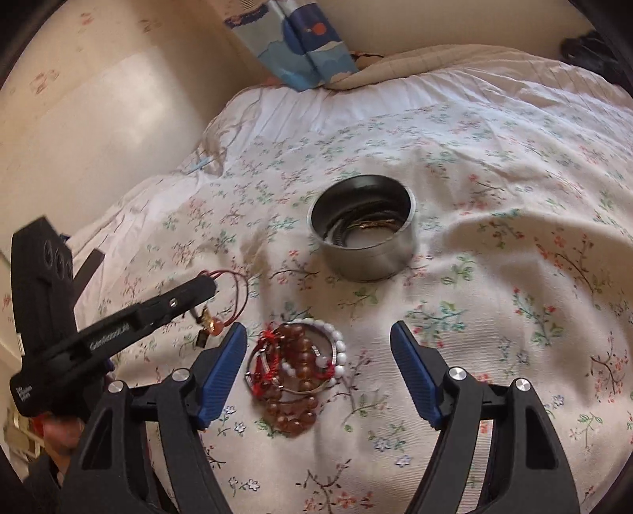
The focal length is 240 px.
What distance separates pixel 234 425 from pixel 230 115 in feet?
2.83

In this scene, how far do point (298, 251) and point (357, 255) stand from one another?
0.286 ft

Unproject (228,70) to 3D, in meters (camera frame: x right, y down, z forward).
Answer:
(-0.437, -0.944, 0.838)

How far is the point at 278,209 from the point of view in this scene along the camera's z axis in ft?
1.06

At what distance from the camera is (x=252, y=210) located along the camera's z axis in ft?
1.29

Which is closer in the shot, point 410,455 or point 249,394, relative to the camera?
point 410,455

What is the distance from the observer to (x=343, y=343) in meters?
0.18

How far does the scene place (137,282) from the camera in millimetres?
333

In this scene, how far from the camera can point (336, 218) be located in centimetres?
25.1

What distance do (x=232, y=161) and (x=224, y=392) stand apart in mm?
621

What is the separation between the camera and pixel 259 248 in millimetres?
299

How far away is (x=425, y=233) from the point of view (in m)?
0.22

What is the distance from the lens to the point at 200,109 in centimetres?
76.9

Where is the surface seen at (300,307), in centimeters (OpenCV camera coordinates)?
(-1.7, 3.8, 22.2)

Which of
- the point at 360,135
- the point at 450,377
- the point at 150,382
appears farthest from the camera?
the point at 360,135

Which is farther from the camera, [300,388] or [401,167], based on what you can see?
[401,167]

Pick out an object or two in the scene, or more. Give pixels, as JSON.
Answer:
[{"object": "blue patterned pillow", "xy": [300, 43]}, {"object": "cord", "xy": [237, 294]}, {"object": "small pendant", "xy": [211, 325]}]

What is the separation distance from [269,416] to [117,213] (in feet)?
2.01
